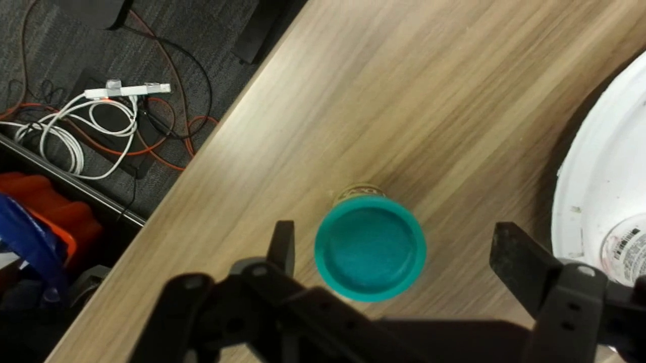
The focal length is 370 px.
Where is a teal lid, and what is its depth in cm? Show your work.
Position in the image: (371, 243)
Edge pixels: (321, 224), (419, 273)
Size in the image = sqrt((419 - 321)^2 + (273 - 224)^2) = 110 px
True size: about 5.0 cm
Depth = focal length * true size / size in the image = 370 * 5.0 / 110 = 16.8 cm
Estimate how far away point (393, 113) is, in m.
0.205
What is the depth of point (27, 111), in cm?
130.5
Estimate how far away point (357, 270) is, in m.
0.175
